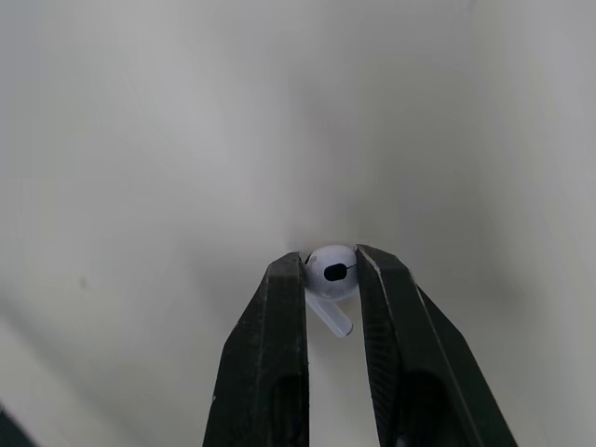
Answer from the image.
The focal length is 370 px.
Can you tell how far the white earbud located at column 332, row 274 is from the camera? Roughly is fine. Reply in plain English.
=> Depth: 96 mm.
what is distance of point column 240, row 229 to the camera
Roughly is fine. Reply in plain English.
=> Approximately 105 mm.
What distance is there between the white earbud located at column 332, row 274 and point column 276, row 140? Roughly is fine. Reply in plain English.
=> I'd say 39 mm.
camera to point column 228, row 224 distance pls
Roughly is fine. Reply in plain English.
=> Estimated at 104 mm.
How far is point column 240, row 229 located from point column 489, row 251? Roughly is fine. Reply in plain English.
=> Just about 71 mm.
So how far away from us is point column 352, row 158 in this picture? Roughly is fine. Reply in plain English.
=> Close to 96 mm.
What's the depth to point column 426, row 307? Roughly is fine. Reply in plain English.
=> Around 70 mm.
